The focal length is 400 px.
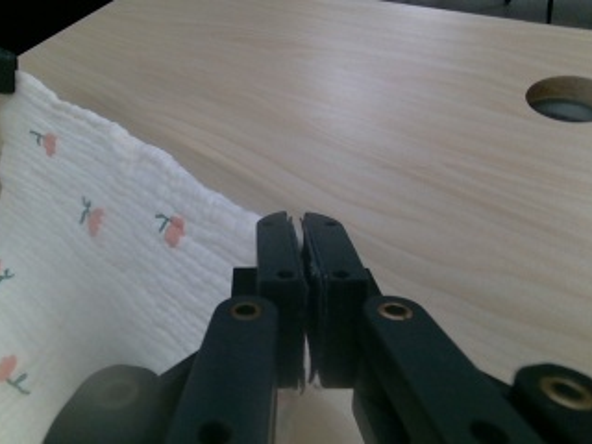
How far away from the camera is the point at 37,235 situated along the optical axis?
0.236 metres

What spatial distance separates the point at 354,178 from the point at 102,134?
0.150m

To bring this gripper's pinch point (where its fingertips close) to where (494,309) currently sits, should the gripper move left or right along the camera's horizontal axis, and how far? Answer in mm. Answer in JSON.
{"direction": "right", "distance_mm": 92}

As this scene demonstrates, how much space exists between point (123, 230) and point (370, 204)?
0.456ft

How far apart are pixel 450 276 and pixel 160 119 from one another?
25.5 cm

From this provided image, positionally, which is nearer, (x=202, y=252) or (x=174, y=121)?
(x=202, y=252)

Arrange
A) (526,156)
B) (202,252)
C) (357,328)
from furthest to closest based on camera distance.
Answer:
1. (526,156)
2. (202,252)
3. (357,328)

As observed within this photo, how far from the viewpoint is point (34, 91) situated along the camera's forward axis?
0.240 metres

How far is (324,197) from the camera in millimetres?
250

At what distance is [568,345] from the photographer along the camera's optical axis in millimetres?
178

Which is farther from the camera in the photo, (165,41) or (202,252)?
(165,41)

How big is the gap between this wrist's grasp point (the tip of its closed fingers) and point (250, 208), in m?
0.144

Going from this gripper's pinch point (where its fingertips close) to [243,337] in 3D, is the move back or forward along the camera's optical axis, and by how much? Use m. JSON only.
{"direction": "back", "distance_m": 0.051}

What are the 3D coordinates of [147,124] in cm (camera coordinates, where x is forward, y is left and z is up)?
(32.9, 12.6, 8.2)

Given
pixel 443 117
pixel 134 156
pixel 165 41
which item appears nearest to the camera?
pixel 134 156

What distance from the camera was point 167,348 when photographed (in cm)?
17.3

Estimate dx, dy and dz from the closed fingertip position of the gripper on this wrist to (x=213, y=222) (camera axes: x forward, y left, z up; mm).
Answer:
(51, 33, 6)

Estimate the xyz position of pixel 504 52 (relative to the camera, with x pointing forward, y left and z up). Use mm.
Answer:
(313, -155, 127)

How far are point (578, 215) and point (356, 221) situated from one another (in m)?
0.111

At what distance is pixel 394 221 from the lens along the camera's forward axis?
231mm

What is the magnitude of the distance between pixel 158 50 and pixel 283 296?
1.358 ft

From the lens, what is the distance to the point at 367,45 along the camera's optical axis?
35.1 centimetres

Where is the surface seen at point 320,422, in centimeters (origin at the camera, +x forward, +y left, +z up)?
(17.1, -1.0, -8.5)

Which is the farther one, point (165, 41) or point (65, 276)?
point (165, 41)

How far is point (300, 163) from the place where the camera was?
0.889ft

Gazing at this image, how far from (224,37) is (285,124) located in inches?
6.66

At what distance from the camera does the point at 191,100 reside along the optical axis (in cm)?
34.1
